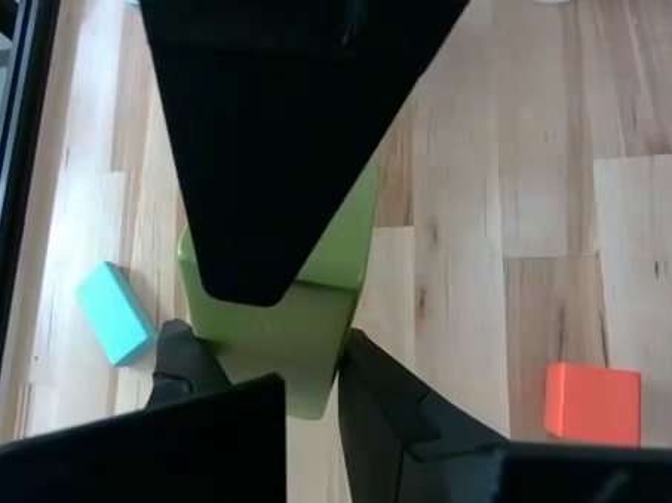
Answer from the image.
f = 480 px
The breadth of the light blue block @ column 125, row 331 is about 1.3 in.
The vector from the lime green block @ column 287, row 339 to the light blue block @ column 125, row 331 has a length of 8.7 in.
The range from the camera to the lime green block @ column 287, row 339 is 3.4 in.
